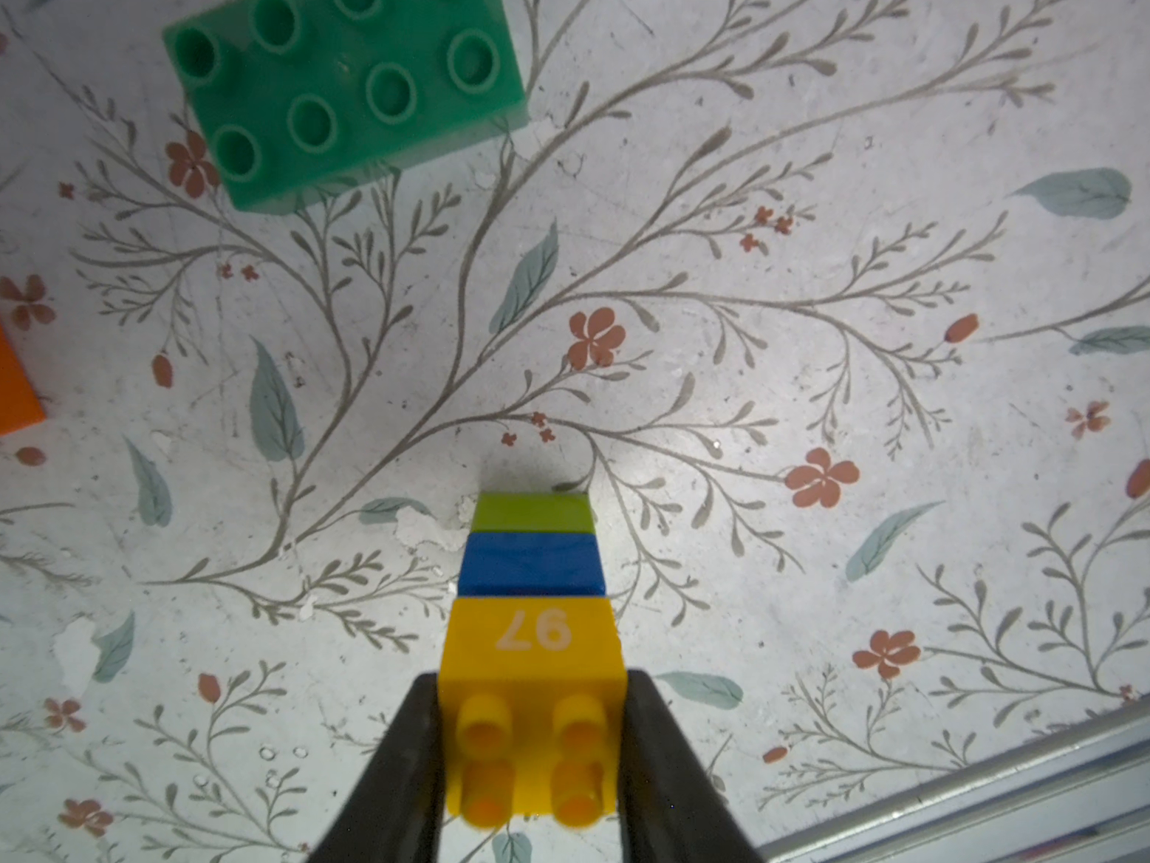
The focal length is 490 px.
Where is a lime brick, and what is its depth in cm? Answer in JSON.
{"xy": [532, 513], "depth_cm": 13.0}
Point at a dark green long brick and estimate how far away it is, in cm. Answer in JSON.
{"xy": [344, 86], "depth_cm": 8.8}
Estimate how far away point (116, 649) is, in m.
0.157
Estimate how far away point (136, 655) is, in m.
0.157
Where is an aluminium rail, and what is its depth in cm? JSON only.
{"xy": [1097, 784], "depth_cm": 16.4}
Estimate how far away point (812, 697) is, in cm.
15.7
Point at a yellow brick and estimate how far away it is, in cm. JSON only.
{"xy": [529, 645], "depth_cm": 8.5}
